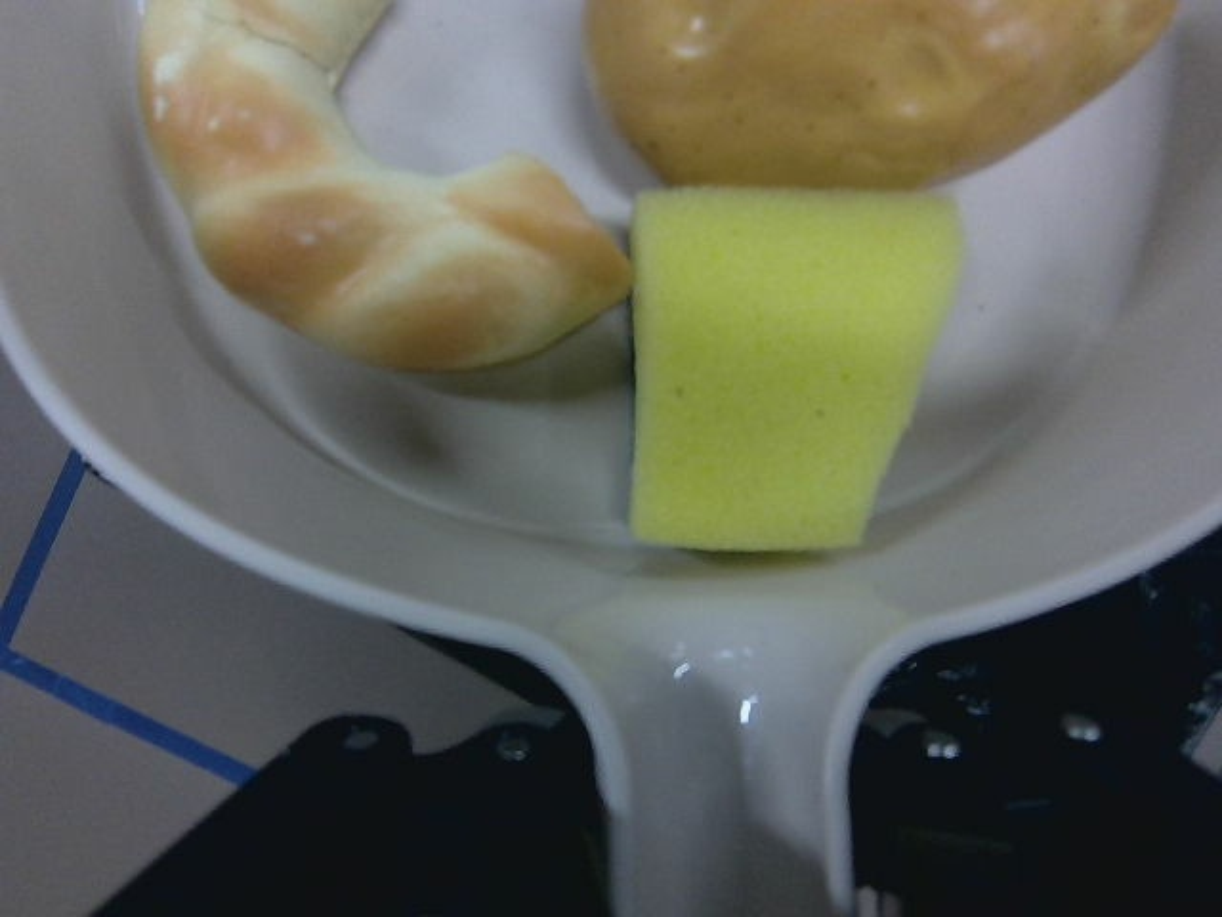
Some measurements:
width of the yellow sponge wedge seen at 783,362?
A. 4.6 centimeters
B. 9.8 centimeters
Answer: A.
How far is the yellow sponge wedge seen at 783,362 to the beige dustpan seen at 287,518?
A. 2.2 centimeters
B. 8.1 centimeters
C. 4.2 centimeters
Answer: B.
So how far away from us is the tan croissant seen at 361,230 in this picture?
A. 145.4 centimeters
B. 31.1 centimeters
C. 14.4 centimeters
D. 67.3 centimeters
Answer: C.
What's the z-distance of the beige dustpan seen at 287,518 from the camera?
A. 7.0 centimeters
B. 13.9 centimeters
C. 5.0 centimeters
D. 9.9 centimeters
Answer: B.
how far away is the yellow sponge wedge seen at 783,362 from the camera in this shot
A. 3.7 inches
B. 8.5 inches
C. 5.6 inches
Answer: C.
